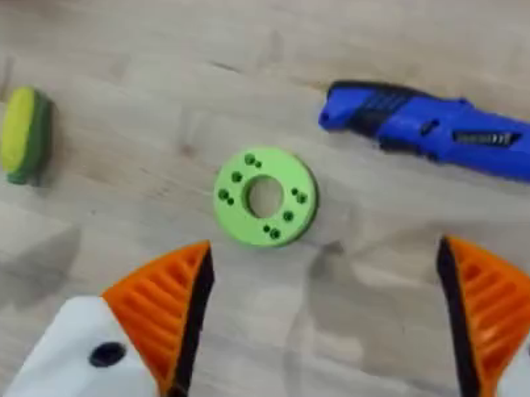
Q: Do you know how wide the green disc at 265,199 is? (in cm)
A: 8.9 centimeters
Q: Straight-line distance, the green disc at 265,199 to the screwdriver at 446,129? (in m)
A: 0.165 meters
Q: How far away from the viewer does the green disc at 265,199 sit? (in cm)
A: 42.9 centimeters
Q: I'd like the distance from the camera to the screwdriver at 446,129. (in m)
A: 0.374 meters
